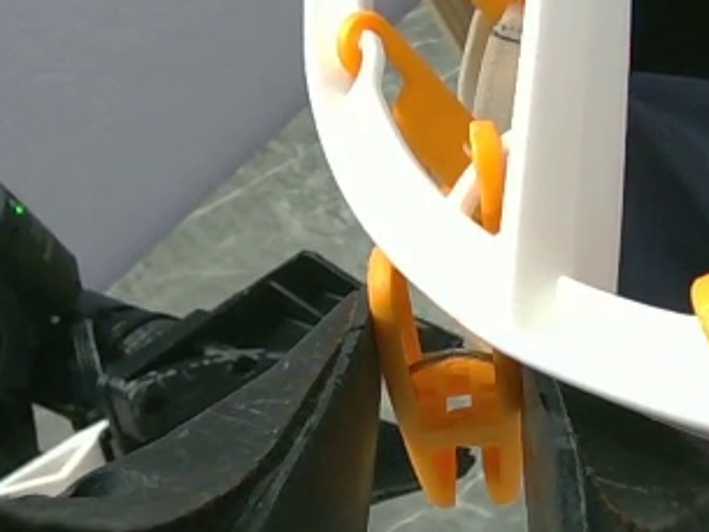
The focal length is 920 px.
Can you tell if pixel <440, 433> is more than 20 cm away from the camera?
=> nope
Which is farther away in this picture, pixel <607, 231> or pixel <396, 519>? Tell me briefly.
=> My answer is pixel <396, 519>.
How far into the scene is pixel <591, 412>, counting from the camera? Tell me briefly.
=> Roughly 9.4 cm from the viewpoint.
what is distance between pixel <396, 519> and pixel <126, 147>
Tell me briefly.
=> Best guess: 40.2 cm.
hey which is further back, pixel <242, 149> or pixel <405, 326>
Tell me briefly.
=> Pixel <242, 149> is the farther one.
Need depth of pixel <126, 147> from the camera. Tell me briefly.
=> Roughly 79.5 cm.
